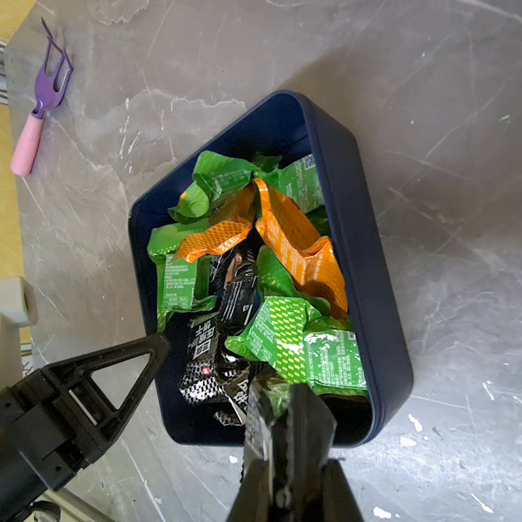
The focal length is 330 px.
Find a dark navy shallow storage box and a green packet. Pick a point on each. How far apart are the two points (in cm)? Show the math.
Dark navy shallow storage box: pixel (286, 127), depth ≈ 21.6 cm
Green packet: pixel (180, 276), depth ≈ 25.7 cm
Gap in the image plane ≈ 12.3 cm
Depth gap = 25.7 − 21.6 = 4.1 cm
Distance = √(gap in the image plane² + depth gap²) = √(12.3² + 4.1²) = 13.0 cm
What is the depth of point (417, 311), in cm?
20.1
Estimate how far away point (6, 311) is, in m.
0.234
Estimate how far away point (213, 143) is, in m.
0.215
